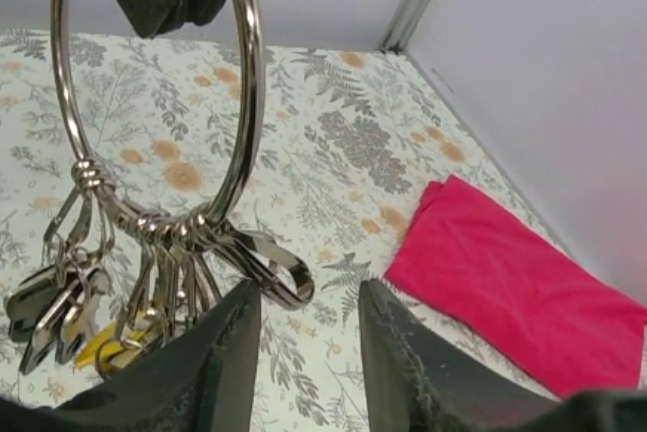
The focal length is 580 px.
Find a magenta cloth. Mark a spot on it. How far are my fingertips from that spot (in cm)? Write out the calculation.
Where the fingertips would meet: at (311, 291), depth ≈ 14.9 cm
Magenta cloth: at (468, 260), depth ≈ 63.5 cm
Ahead = object depth - fingertip depth = 63.5 - 14.9 = 48.6 cm
Right of the fingertips ≈ 16.9 cm
Down from the fingertips ≈ 2.7 cm
Straight-line distance = √(ahead² + right² + down²) = √(48.6² + 16.9² + 2.7²) = 51.5 cm
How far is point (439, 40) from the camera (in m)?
0.947
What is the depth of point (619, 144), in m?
0.720
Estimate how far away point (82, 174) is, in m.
0.163
